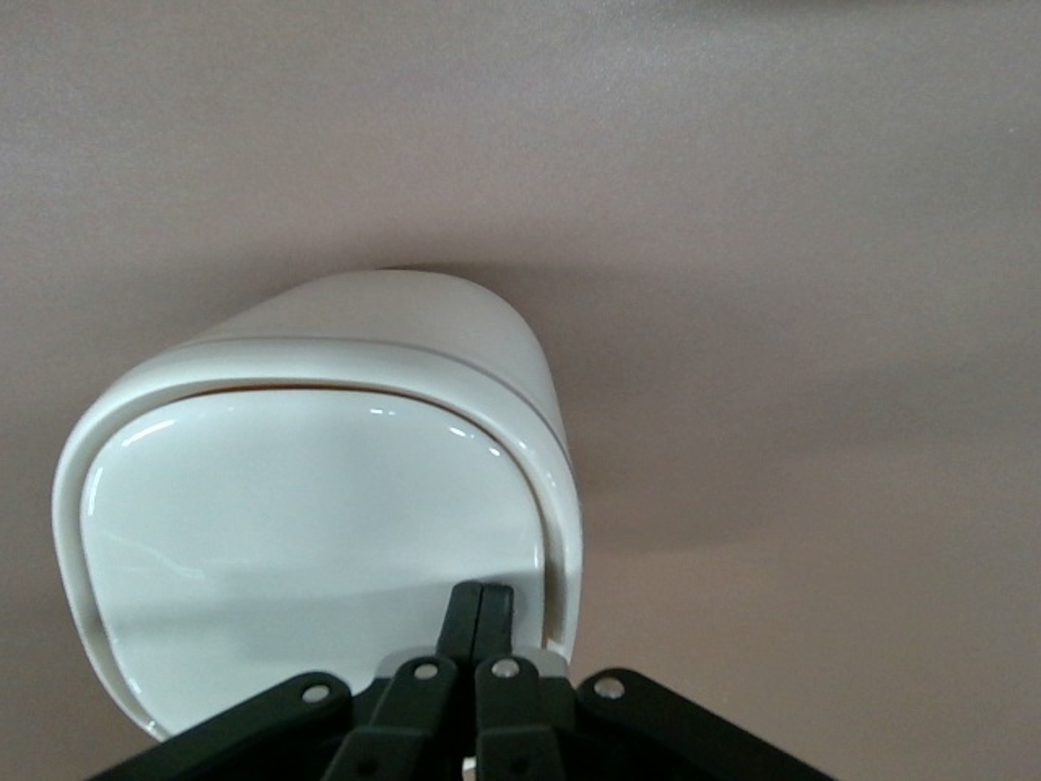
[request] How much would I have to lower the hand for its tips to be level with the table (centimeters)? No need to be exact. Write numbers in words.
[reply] thirteen centimetres
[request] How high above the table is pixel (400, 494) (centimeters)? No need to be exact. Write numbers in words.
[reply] thirteen centimetres
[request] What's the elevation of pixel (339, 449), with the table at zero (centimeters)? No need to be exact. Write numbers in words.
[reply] thirteen centimetres
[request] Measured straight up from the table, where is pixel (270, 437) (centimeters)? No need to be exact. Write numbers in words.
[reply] thirteen centimetres
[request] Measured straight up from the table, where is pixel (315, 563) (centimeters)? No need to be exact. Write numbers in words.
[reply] thirteen centimetres
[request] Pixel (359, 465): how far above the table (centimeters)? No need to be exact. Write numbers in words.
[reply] thirteen centimetres
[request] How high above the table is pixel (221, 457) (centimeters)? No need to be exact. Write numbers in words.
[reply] thirteen centimetres
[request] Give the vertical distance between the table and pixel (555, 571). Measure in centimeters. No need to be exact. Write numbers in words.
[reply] thirteen centimetres
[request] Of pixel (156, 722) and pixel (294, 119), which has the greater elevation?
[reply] pixel (156, 722)
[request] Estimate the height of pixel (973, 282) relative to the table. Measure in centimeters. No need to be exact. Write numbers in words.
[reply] zero centimetres
